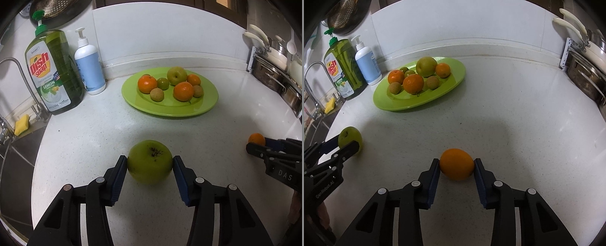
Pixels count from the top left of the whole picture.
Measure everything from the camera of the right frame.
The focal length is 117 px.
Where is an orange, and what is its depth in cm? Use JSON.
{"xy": [456, 164], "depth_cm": 10.4}
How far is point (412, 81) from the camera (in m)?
0.185
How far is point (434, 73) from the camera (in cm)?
24.0
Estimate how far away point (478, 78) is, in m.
0.233
